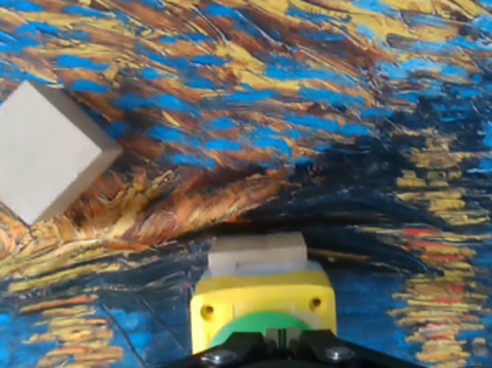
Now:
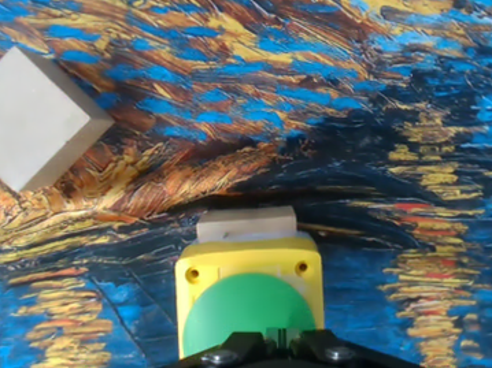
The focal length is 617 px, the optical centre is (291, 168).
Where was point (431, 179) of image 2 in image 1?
[438, 205]
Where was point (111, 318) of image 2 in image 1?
[122, 345]
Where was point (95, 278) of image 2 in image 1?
[105, 305]
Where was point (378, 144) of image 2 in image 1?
[386, 170]
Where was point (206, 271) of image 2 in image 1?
[221, 308]
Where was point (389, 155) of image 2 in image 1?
[397, 181]
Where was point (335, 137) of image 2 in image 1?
[342, 163]
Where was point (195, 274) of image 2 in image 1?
[209, 310]
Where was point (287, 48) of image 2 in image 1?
[294, 75]
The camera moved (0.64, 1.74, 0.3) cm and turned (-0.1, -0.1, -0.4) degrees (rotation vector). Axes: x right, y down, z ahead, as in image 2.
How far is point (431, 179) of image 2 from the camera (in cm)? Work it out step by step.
Same point in image 1: (438, 205)
Lens distortion: small
With the camera's turn undone = (438, 205) rotated by (0.1, 0.1, 0.4) degrees = (439, 205)
Parallax in y = 205 − 179 = 26 px
Pixels from centre = 205 − 168 = 37 px
Depth = (focal length × move down − pixels from centre × move ahead) ÷ parallax = (617 × 1.74 − 37 × 0.3) ÷ 26 = (1073.58 − 11.1) ÷ 26 = 1062.48 ÷ 26 = 40.9 cm
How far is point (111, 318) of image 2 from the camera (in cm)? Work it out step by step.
Same point in image 1: (122, 345)
Lens distortion: small
With the camera's turn undone = (122, 345) rotated by (0.1, 0.1, 0.4) degrees = (122, 343)
Parallax in y = 343 − 318 = 25 px
Pixels from centre = 343 − 168 = 175 px
Depth = (focal length × move down − pixels from centre × move ahead) ÷ parallax = (617 × 1.74 − 175 × 0.3) ÷ 25 = (1073.58 − 52.5) ÷ 25 = 1021.08 ÷ 25 = 40.8 cm
